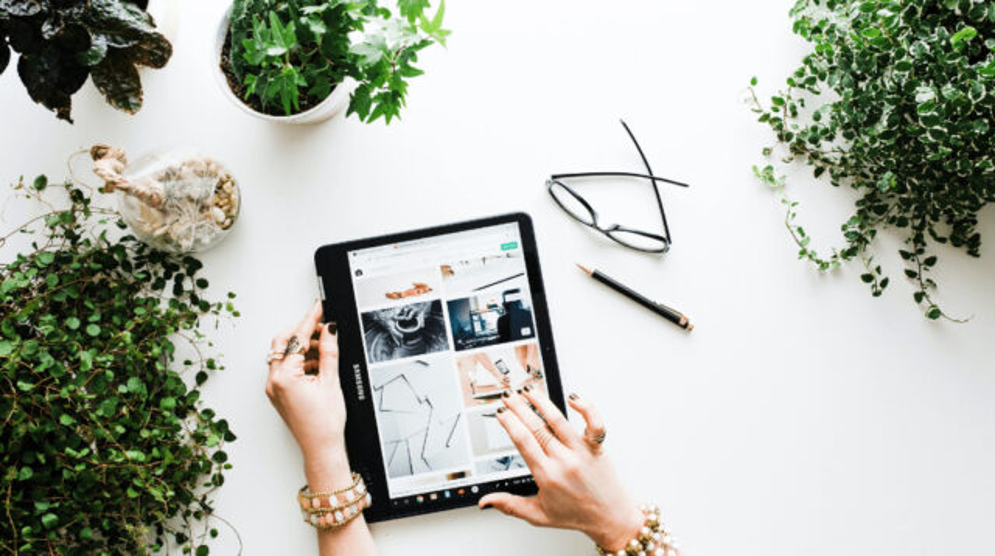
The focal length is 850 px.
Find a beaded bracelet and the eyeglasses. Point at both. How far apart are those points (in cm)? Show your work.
Beaded bracelet: at (335, 505), depth: about 81.0 cm
Eyeglasses: at (614, 230), depth: about 85.1 cm
Gap across the image: about 37.9 cm
Depth gap = 85.1 - 81.0 = 4.1 cm
Straight-line distance = sqrt(gap across the image^2 + depth gap^2) = sqrt(37.9^2 + 4.1^2) = 38.1 cm
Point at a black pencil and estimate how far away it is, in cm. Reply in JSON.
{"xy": [641, 298], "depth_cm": 84.9}
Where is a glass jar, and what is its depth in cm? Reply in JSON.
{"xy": [179, 201], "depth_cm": 79.9}
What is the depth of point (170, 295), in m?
0.861
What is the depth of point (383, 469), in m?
0.846
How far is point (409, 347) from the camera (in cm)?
84.7
